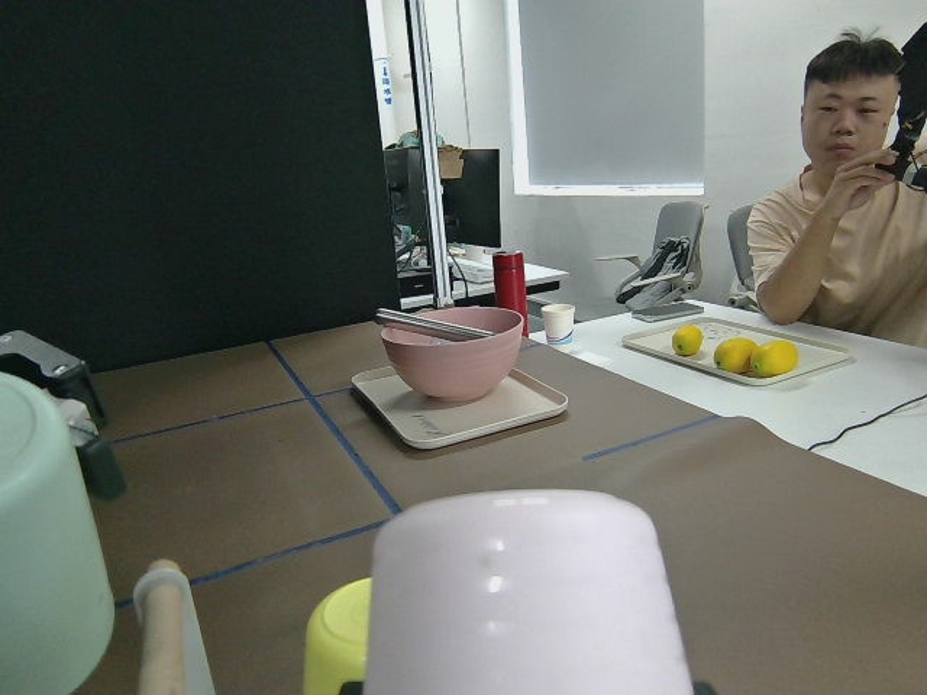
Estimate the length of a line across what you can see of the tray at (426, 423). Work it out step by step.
Real span ≈ 24.7 cm
Edges: (373, 406), (562, 411)
Span in the image = √((562 - 373)² + (411 - 406)²) = 189 px
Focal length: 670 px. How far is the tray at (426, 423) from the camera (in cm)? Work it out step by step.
Distance from the camera = focal length · real span / span in the image = 670 · 24.7 / 189 = 87.6 cm
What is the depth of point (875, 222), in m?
1.393
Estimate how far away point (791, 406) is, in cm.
105.2
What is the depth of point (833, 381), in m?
1.138
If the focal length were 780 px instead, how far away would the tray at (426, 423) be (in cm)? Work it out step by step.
Distance from the camera = focal length · real span / span in the image = 780 · 24.7 / 189 = 101.9 cm
